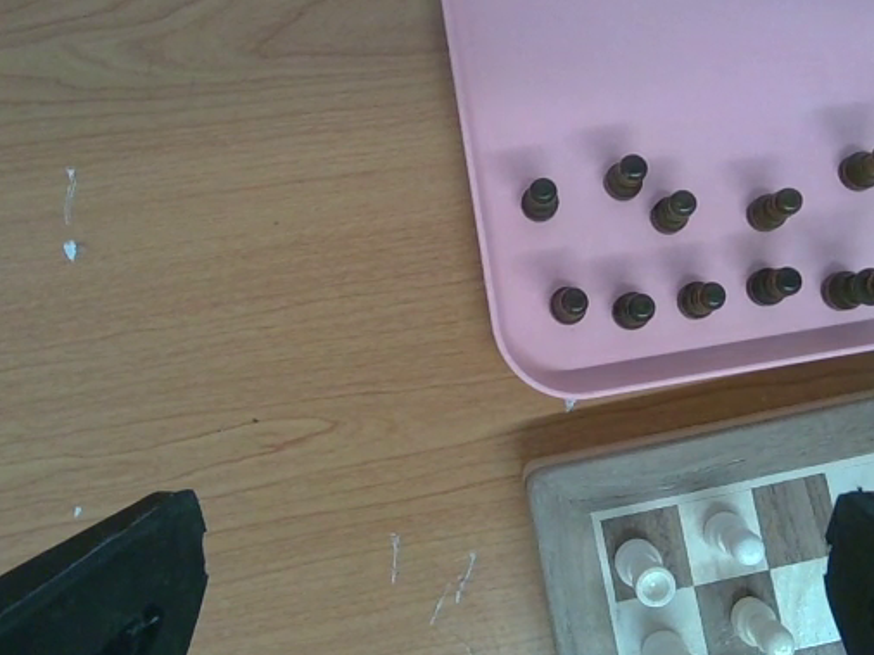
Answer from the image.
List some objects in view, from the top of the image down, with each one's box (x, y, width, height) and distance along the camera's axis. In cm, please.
- dark brown chess piece: [605, 154, 43, 46], 27.0 cm
- dark brown chess piece: [522, 178, 38, 45], 26.9 cm
- dark brown chess piece: [746, 188, 57, 44], 27.7 cm
- dark brown chess piece: [651, 190, 47, 43], 27.1 cm
- dark brown chess piece: [746, 266, 57, 40], 27.3 cm
- dark brown chess piece: [677, 282, 50, 38], 27.5 cm
- dark brown chess piece: [549, 287, 40, 38], 26.8 cm
- dark brown chess piece: [611, 292, 45, 38], 26.9 cm
- white chess piece: [703, 510, 62, 55], 24.4 cm
- white chess piece: [615, 539, 62, 69], 24.0 cm

